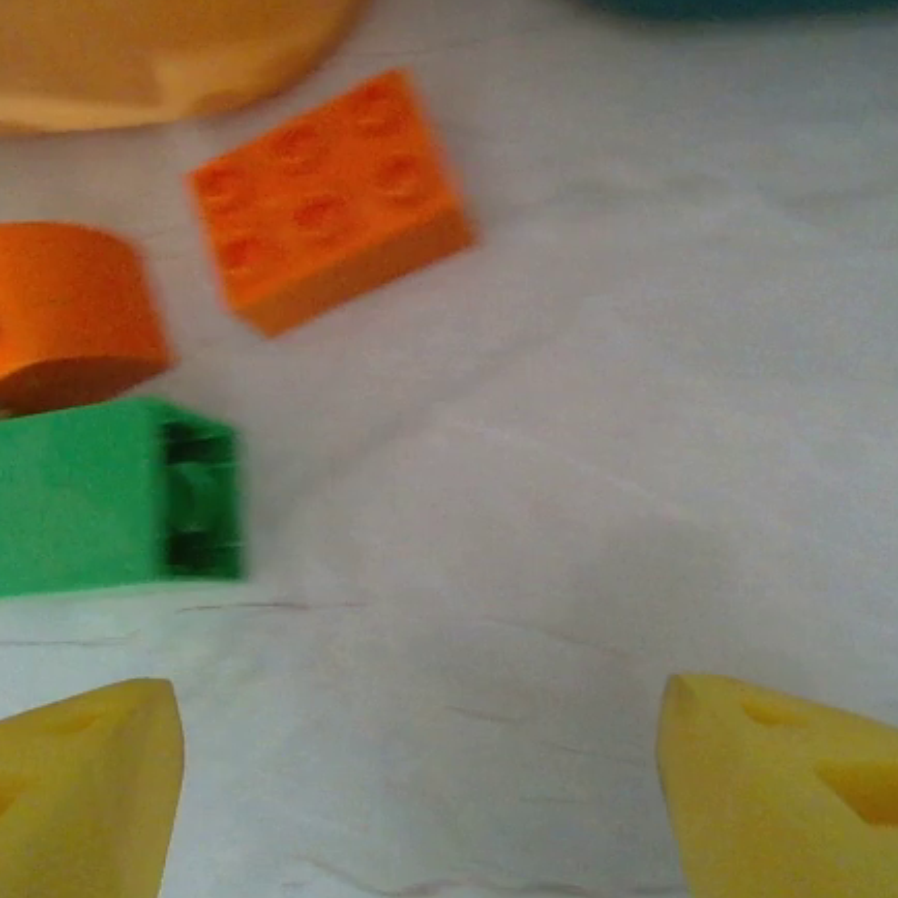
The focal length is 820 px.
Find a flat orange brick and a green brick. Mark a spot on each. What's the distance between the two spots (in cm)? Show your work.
Flat orange brick: at (332, 193), depth ≈ 14.6 cm
Green brick: at (40, 501), depth ≈ 13.8 cm
Offset across the image ≈ 7.3 cm
Depth offset = 14.6 − 13.8 = 0.8 cm
Straight-line distance = √(offset across the image² + depth offset²) = √(7.3² + 0.8²) = 7.3 cm
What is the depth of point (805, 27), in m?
0.15
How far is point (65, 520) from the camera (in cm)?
13.6
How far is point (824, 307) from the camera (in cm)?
14.0
